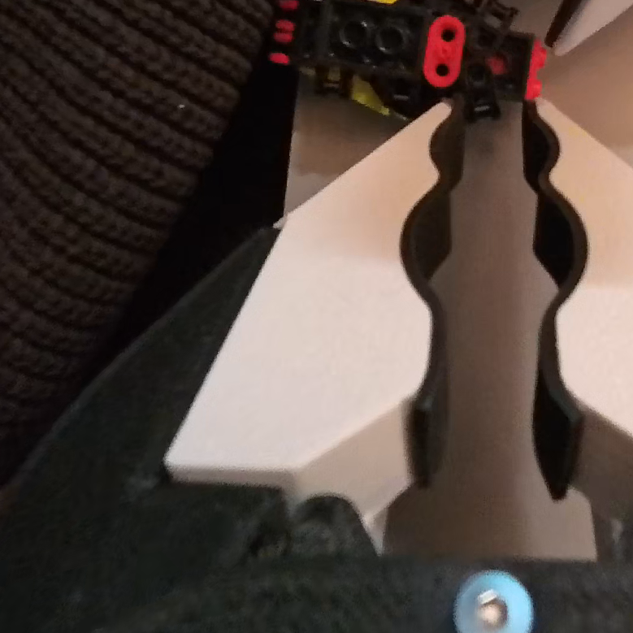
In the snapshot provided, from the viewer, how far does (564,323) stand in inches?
3.03

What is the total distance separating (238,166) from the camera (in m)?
0.18

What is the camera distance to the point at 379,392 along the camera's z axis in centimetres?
7.6

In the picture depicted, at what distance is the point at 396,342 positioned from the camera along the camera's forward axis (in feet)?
0.26

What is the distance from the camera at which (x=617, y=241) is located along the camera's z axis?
85 mm

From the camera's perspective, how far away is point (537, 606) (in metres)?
0.05
